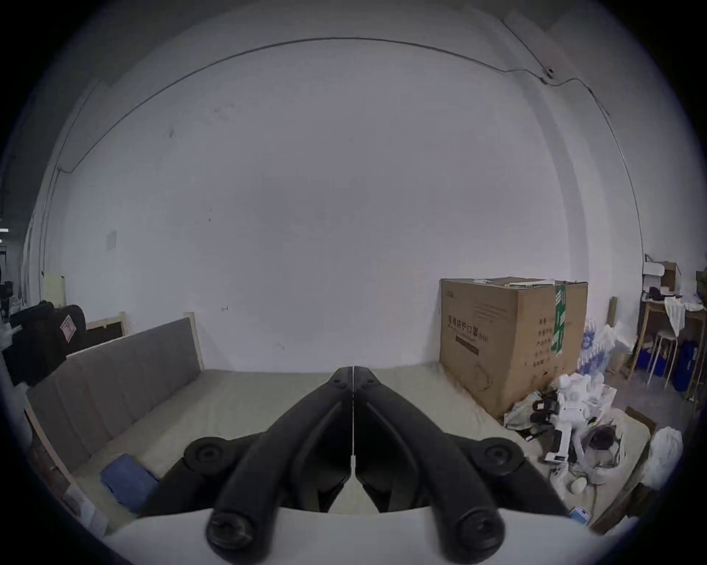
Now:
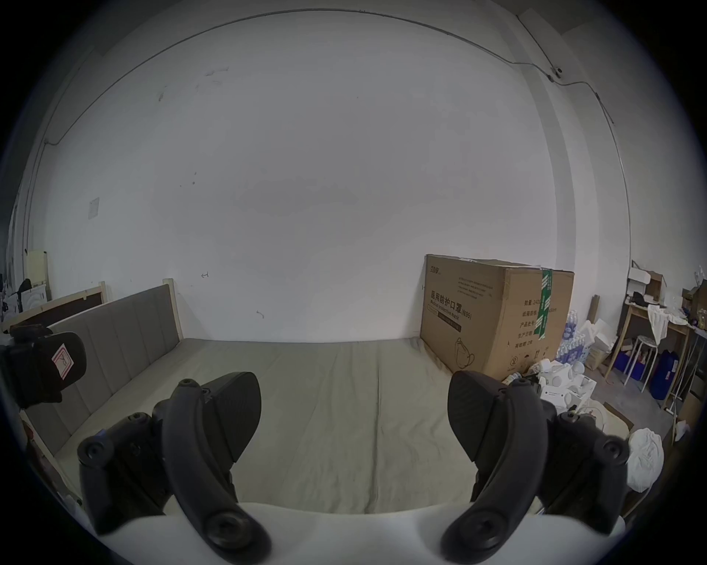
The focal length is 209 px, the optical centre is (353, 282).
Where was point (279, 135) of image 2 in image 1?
[289, 172]
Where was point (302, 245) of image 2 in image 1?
[318, 278]
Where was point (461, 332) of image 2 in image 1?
[479, 356]
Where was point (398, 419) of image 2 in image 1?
hidden
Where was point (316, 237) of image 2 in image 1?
[332, 270]
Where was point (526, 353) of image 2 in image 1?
[545, 370]
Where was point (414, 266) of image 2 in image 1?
[428, 290]
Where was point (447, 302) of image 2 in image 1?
[464, 326]
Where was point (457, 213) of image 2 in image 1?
[468, 234]
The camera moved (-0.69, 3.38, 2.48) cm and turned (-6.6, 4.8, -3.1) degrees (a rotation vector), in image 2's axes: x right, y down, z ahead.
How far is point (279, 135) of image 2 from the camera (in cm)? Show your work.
In image 1: (289, 172)
Lens distortion: too large to triangulate
Estimated depth ≈ 90.8 cm
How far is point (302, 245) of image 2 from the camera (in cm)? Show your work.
In image 1: (318, 278)
Lens distortion: small
Without the rotation = (318, 278) rotated by (6.6, -4.8, 3.1) degrees = (300, 251)
Disparity in y = 251 - 245 = 6 px, too small to triangulate
Estimated depth ≈ 103.7 cm
